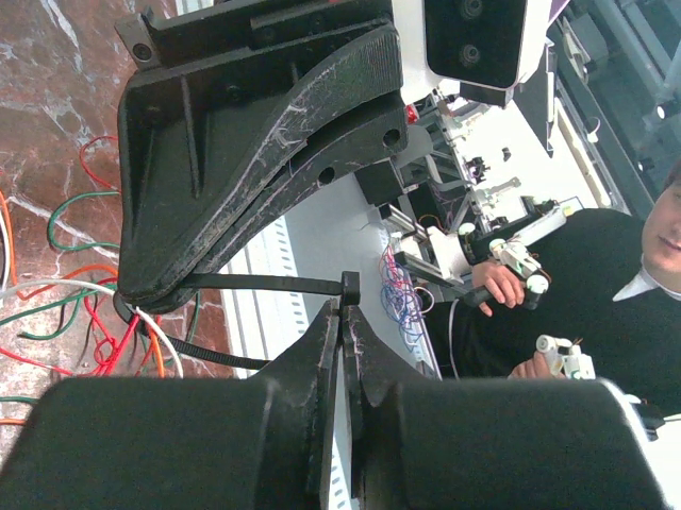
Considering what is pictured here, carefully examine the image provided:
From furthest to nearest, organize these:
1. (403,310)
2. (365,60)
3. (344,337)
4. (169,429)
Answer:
(403,310) → (365,60) → (344,337) → (169,429)

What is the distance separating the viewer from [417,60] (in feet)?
0.572

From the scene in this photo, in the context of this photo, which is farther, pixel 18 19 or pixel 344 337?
pixel 18 19

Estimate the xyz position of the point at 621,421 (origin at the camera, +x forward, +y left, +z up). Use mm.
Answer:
(33, -22, -13)

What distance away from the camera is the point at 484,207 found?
9.793ft

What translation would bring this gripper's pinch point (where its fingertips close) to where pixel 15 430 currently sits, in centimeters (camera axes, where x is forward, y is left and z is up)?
(6.0, 16.0, -7.1)

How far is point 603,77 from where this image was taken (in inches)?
157.04

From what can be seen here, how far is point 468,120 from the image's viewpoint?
9.773ft

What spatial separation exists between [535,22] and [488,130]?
11.742 ft

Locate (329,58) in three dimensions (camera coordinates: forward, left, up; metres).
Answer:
(0.135, 0.004, 0.065)

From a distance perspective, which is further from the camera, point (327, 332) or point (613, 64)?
point (613, 64)

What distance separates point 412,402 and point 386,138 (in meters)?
0.151

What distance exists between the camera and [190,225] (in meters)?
0.123

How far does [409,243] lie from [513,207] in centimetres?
231.6

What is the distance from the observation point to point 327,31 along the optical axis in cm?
14.5

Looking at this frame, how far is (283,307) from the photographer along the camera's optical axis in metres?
0.449

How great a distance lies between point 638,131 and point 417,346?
14.325 ft

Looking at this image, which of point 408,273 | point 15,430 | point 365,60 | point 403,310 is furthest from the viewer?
point 408,273

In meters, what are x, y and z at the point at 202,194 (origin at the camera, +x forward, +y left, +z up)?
(0.130, 0.044, 0.019)

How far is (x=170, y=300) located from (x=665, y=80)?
493.9 cm

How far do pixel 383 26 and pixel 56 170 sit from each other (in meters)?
0.252

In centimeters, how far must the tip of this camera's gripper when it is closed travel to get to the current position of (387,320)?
55.7

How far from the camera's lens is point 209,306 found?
359 millimetres

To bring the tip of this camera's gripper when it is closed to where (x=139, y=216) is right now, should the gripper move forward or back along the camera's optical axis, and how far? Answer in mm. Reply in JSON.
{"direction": "back", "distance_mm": 22}

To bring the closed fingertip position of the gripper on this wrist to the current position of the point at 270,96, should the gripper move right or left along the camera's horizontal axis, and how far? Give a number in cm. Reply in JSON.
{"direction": "left", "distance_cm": 2.0}

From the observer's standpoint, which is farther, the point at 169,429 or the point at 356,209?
the point at 356,209

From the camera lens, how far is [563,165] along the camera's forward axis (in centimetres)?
323.8
